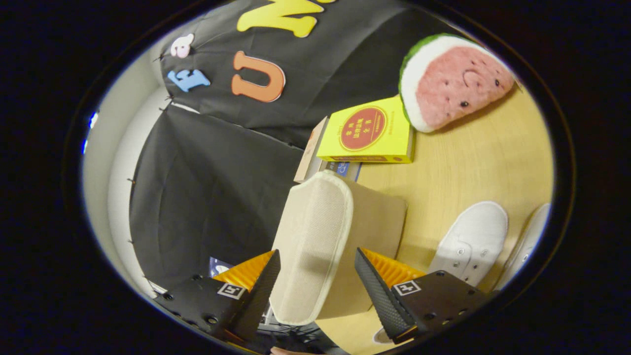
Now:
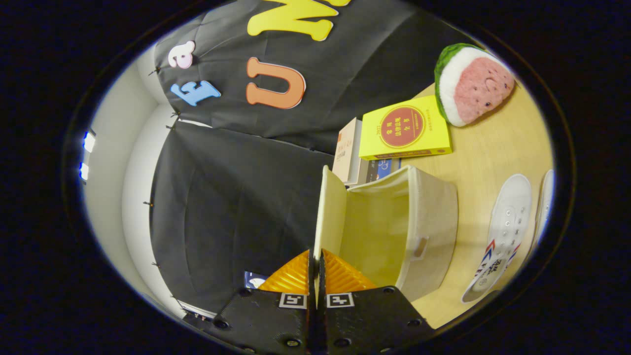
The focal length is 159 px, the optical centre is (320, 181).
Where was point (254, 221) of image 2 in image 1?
[224, 208]
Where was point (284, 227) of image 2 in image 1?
[251, 217]
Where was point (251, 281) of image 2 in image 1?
[217, 267]
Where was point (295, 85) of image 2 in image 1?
[275, 79]
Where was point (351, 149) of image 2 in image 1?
[314, 148]
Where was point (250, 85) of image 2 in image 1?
[236, 76]
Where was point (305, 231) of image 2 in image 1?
[273, 226]
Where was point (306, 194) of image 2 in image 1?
[277, 188]
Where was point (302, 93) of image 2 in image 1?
[282, 88]
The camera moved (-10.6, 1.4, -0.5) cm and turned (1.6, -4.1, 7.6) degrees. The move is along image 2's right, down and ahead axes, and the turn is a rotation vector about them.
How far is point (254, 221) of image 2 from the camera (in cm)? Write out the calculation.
Match in image 1: (224, 208)
Lens distortion: too large to triangulate
Depth by eye ≈ 96.1 cm
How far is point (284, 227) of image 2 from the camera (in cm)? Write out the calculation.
Match in image 1: (251, 217)
Lens distortion: too large to triangulate
Depth by eye ≈ 99.8 cm
